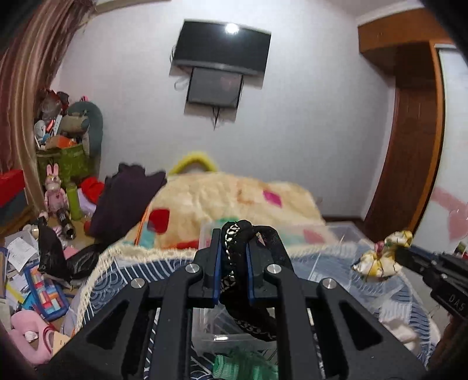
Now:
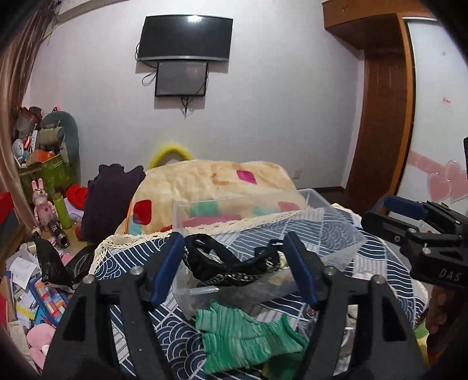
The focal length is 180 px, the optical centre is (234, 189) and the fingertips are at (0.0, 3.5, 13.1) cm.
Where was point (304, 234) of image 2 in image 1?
[336, 272]
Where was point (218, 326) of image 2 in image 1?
[240, 376]
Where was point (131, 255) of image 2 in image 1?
[140, 272]
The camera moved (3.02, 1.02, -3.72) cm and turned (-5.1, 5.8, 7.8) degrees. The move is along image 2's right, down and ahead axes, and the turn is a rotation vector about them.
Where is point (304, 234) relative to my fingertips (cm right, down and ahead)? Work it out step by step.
Match in image 1: (336, 272)
Lens distortion: too large to triangulate
Depth by eye ≈ 31.7 cm
Right of the camera ≈ 13.5 cm
Down from the camera ≈ 8.7 cm
Offset = (right, down, depth) − fingertips = (13.5, 8.7, 31.7) − (0.0, 3.5, 13.1) = (13.5, 5.2, 18.6) cm
If I closed now, would that point be between the fingertips? no
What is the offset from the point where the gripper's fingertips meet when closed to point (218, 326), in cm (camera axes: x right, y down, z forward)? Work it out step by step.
Match in image 1: (240, 376)
Lens distortion: too large to triangulate
Depth by eye ≈ 13.2 cm
Right of the camera ≈ -1.4 cm
Down from the camera ≈ 12.8 cm
Offset = (right, down, depth) − fingertips = (-1.4, 12.8, 13.2) − (0.0, 3.5, 13.1) = (-1.4, 9.3, 0.1) cm
If I closed now, would that point be between the fingertips? no
